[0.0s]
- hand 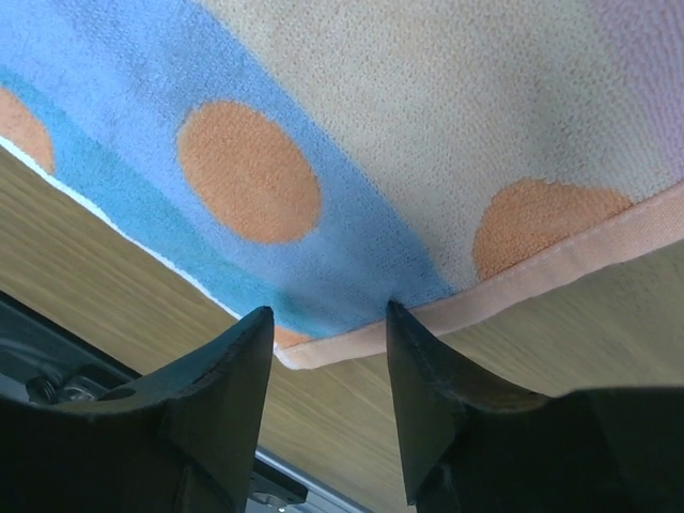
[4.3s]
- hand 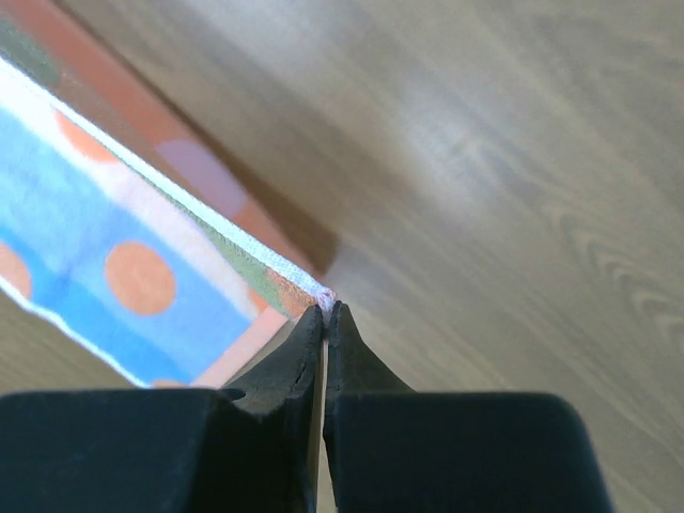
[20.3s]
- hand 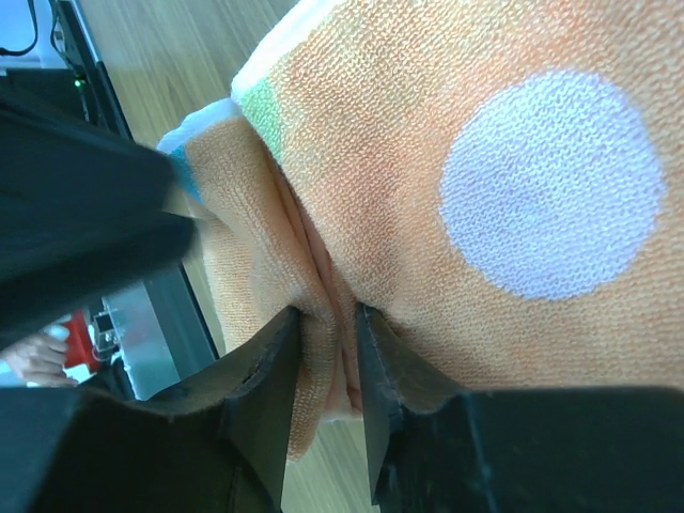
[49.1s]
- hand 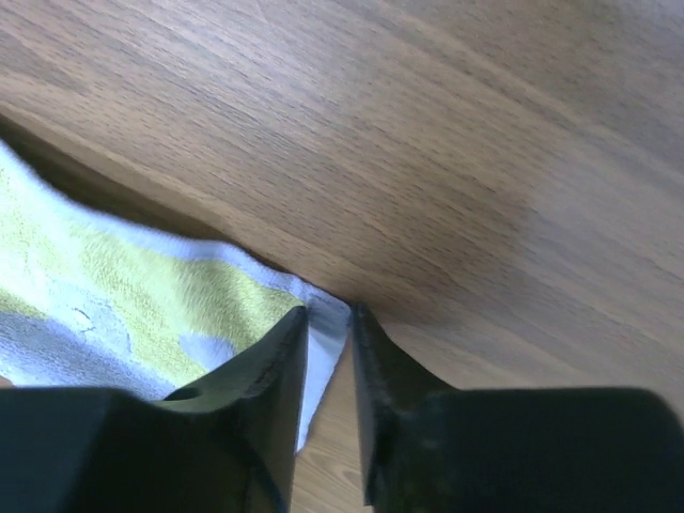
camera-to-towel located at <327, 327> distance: 157 mm
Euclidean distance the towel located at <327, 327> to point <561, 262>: 81 mm
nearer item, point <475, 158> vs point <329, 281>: Point <475, 158>
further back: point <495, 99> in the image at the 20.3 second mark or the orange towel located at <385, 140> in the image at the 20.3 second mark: The orange towel located at <385, 140> in the image at the 20.3 second mark
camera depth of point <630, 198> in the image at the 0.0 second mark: 97 mm
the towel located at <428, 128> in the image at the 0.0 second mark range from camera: 98 mm
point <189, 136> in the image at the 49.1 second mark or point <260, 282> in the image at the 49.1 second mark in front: Point <189, 136> in the image at the 49.1 second mark
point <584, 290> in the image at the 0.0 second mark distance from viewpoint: 121 mm
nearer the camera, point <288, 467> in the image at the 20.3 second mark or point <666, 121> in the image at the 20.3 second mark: Point <666, 121> in the image at the 20.3 second mark
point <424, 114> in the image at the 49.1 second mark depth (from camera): 107 mm
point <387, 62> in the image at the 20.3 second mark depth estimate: 97 mm
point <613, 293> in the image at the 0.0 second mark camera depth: 119 mm
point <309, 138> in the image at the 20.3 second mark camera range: 115 mm
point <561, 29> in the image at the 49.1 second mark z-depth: 89 mm
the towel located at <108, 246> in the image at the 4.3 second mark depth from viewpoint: 245 mm
